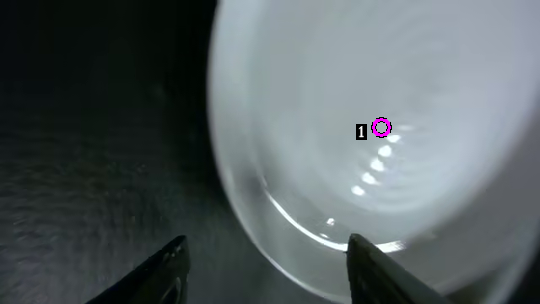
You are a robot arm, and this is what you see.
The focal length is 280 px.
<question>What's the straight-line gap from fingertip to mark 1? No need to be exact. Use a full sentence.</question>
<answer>The straight-line distance between the gripper tips and mark 1 is 69 millimeters.</answer>
